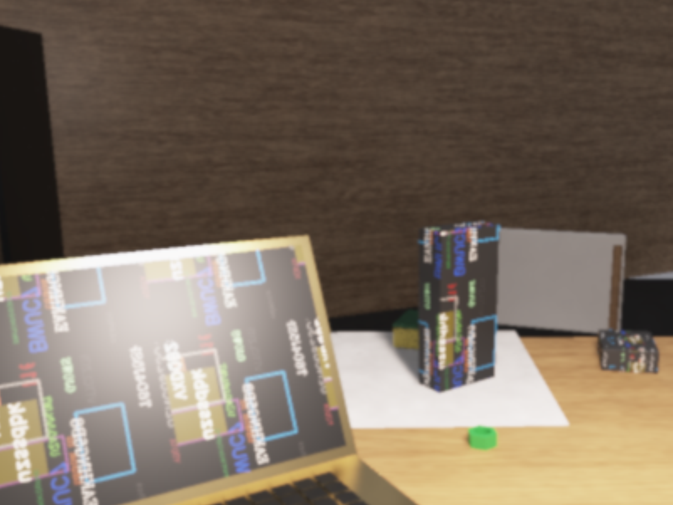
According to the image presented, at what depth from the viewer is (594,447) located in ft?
2.267

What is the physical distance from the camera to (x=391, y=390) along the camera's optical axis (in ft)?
2.789

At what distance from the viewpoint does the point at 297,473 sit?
63.9 centimetres

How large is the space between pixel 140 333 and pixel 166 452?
97 millimetres

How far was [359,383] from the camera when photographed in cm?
87.4

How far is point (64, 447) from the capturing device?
0.581 meters

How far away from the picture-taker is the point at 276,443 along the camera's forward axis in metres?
0.644

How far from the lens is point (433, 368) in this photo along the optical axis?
83.7 cm

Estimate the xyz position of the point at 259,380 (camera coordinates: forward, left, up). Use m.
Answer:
(0.655, 0.065, -0.110)

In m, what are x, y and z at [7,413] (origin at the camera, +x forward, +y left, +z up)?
(0.573, 0.237, -0.118)

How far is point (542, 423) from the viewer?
29.38 inches

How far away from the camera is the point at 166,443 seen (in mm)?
610

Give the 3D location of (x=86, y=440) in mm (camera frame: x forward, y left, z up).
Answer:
(588, 187, -142)
